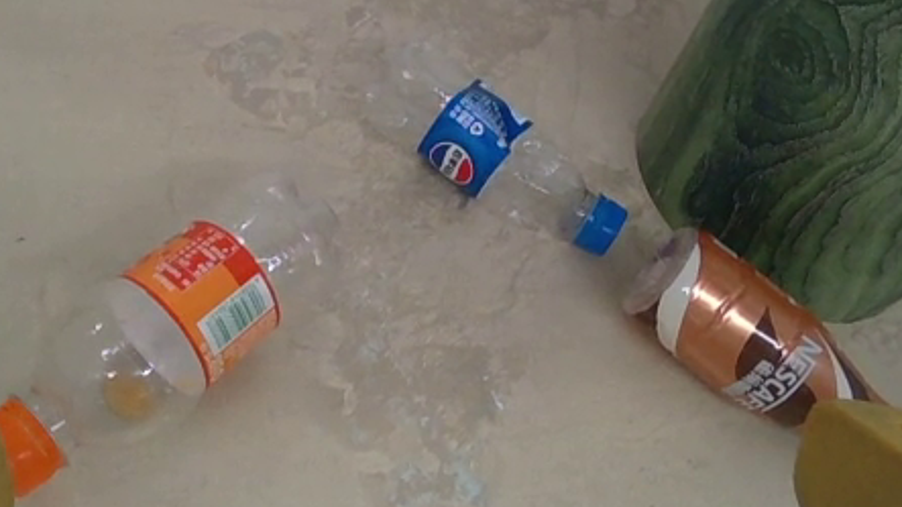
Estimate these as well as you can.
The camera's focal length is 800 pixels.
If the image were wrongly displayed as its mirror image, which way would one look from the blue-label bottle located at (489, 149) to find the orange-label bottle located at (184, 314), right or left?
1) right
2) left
1)
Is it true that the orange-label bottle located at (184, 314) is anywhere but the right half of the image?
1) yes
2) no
1)
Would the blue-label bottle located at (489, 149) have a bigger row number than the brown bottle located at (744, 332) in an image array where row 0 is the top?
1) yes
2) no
2)
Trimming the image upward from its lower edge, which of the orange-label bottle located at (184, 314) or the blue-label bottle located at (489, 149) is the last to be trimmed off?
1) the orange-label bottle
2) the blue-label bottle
2)
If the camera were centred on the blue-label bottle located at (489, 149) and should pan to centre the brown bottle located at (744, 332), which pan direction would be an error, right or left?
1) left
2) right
1)
